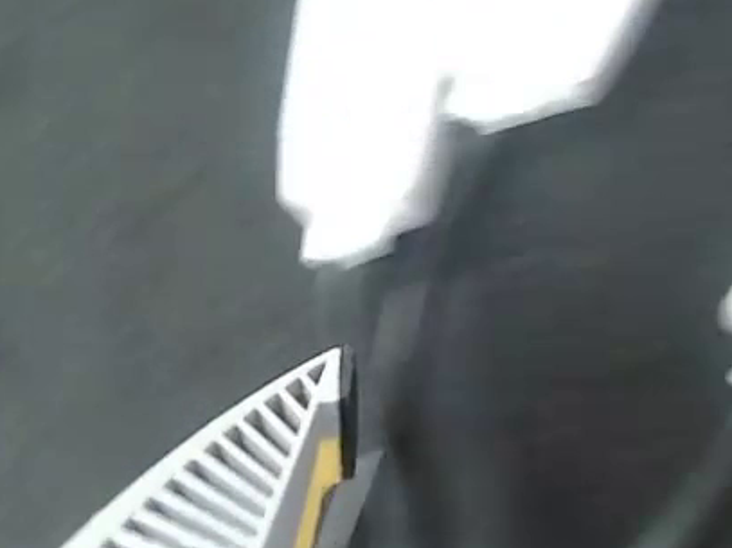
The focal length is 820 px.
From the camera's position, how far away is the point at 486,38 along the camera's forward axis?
0.15 m

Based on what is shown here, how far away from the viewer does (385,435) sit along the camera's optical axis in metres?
0.16

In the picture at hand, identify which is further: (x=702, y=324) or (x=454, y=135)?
(x=454, y=135)

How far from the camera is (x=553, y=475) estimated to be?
0.15 metres

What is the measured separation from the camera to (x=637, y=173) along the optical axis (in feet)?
0.52

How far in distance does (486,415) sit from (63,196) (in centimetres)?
11.4

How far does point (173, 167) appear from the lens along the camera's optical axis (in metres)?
0.19

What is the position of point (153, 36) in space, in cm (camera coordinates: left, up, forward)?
(5.2, 5.9, 20.2)

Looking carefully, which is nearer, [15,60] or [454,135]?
[454,135]

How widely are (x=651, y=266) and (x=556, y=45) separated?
0.04m

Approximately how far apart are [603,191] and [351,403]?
0.235 feet

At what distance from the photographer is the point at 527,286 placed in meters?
0.16

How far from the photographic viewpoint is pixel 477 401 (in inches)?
6.18

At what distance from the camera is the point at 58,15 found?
0.699 feet

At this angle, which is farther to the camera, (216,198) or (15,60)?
(15,60)

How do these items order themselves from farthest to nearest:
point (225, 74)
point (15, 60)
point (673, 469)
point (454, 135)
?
1. point (15, 60)
2. point (225, 74)
3. point (454, 135)
4. point (673, 469)

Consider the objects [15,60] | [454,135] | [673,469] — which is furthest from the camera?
[15,60]

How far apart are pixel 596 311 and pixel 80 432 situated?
0.370 feet

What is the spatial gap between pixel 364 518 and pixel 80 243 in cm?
9.3

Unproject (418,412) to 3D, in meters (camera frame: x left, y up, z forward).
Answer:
(-0.010, -0.027, 0.160)

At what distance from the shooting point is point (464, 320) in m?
0.16

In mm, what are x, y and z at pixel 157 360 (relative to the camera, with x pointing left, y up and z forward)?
(45, -19, 181)

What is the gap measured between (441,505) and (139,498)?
0.07m
